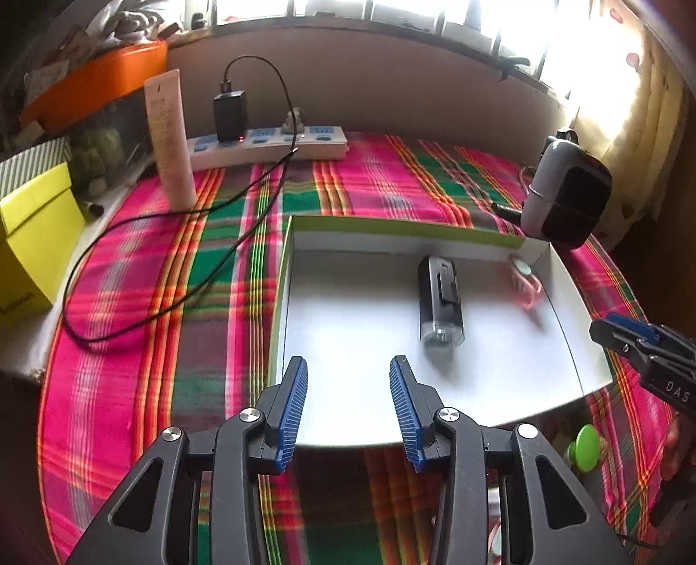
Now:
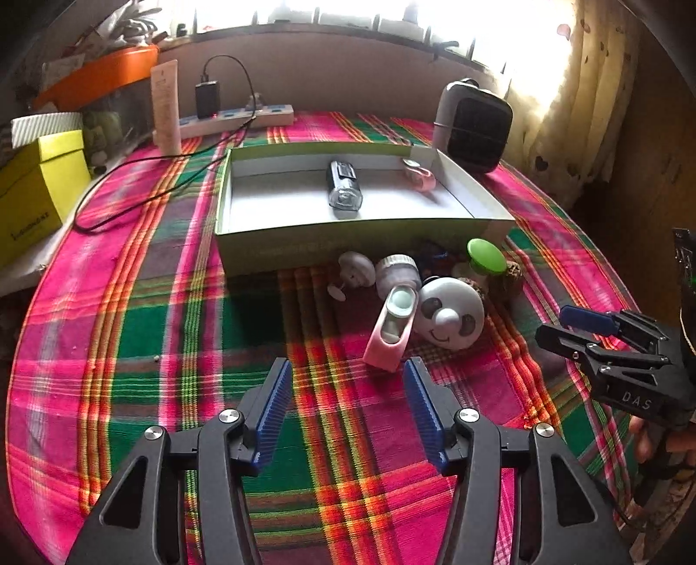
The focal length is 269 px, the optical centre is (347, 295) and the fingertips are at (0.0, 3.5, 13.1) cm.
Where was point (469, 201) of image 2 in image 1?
[572, 335]
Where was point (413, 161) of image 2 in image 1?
[523, 261]
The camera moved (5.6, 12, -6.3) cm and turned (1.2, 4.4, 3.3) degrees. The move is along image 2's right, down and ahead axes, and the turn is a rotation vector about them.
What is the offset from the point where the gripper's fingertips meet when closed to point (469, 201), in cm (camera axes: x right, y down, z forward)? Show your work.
Match in image 1: (572, 335)
Lens distortion: too large to triangulate
Depth ≈ 25.4 cm
Right of the camera ≈ 13.0 cm
Down from the camera ≈ -10.0 cm
Offset = (right, down, depth) − fingertips = (13.0, -10.0, 25.4) − (0.0, 3.5, 13.1) = (13.0, -13.5, 12.3) cm
Is that point where the fingertips would close? no
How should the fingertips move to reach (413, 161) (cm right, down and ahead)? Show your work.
Match in image 1: (523, 261)
Lens distortion: too large to triangulate
Depth ≈ 26.8 cm
Right of the camera ≈ 7.3 cm
Down from the camera ≈ -15.1 cm
Offset = (right, down, depth) − fingertips = (7.3, -15.1, 26.8) − (0.0, 3.5, 13.1) = (7.3, -18.6, 13.7) cm
Is that point where the fingertips would close? no
